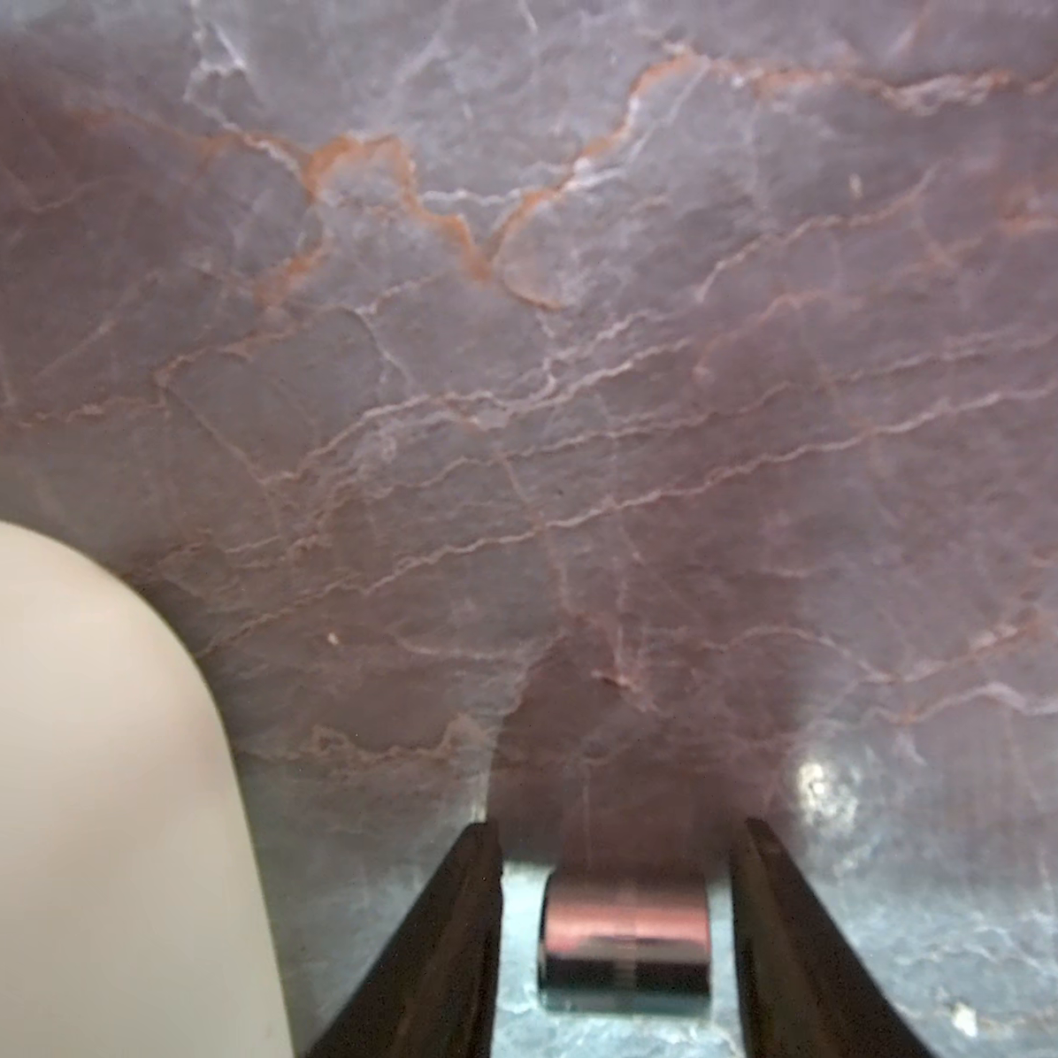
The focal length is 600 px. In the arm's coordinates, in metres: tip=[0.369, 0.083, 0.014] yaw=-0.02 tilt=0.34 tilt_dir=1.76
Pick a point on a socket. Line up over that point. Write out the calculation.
Socket: pixel (626, 934)
Going straight down, the gripper lands at: (611, 859)
Gap right in the image ≈ 0.002 m
Gap up in the image ≈ -0.004 m
Image right, in the arm's axes = (cos(yaw), sin(yaw)) = (cos(-0.02), sin(-0.02)) = (1.000, -0.020)
Image up, in the arm's axes = (-sin(yaw), cos(yaw)) = (0.020, 1.000)
Move = gap right × image right + gap up × image up = 0.002 × (1.000, -0.020) + (-0.004) × (0.020, 1.000) = (0.002, -0.004) m
Goal = tip + move = (0.369, 0.083) + (0.002, -0.004) = (0.371, 0.079) m
Distance to move = √(0.002² + (-0.004)²) = 0.004 m
Lined up to begin with (within 0.02 m)? 0.004 < 0.02, so yes
